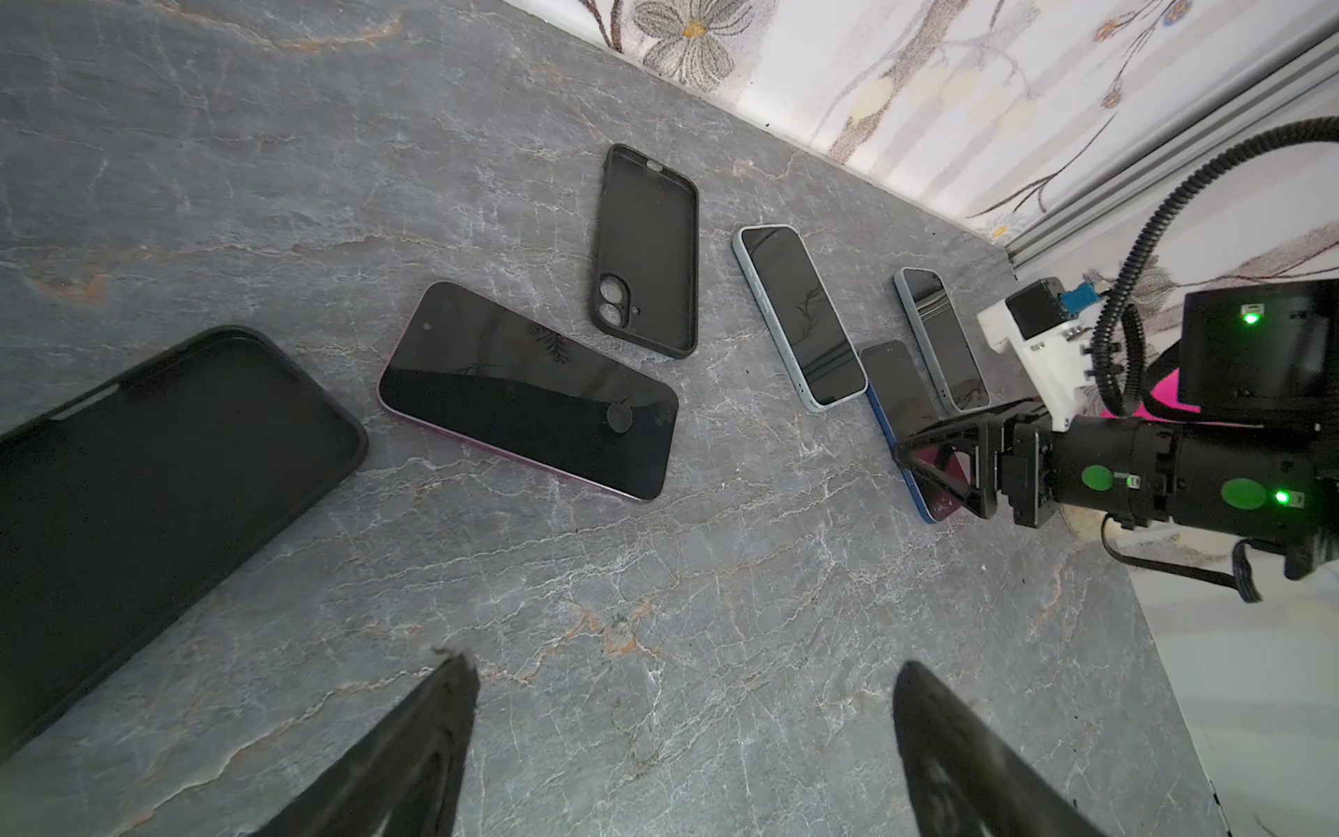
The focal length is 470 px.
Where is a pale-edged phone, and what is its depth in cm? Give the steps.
Pixel: (788, 289)
Edges: (758, 226), (841, 402)
Apparent span = sqrt((841 - 758)**2 + (402 - 226)**2) = 195 px
True span ~ 14.9 cm
Distance = focal length * true span / apparent span = 470 * 14.9 / 195 = 35.9 cm
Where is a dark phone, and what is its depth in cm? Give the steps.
Pixel: (485, 376)
Edges: (401, 338), (667, 455)
Apparent span = sqrt((667 - 401)**2 + (455 - 338)**2) = 291 px
True span ~ 14.5 cm
Distance = focal length * true span / apparent span = 470 * 14.5 / 291 = 23.4 cm
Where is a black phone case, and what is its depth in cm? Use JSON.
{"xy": [648, 196], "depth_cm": 34.2}
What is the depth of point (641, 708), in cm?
22.6
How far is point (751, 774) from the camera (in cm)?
24.1
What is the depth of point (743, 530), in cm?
28.9
